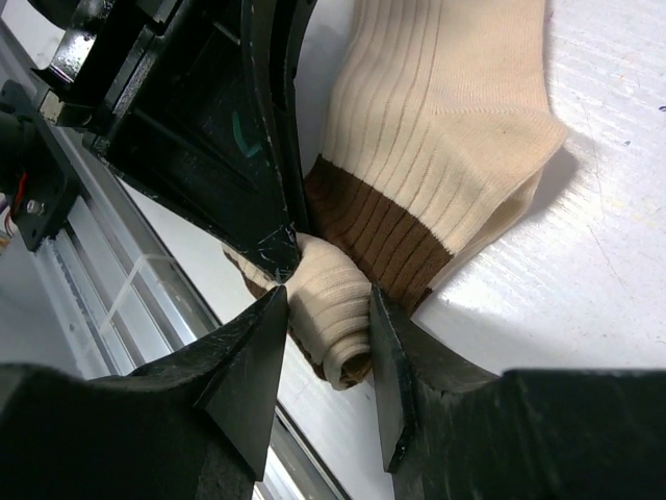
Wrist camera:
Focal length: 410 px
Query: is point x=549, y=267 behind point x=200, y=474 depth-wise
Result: Yes
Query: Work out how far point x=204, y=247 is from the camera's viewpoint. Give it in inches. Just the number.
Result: 8.8
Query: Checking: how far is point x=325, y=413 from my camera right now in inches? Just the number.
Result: 6.6
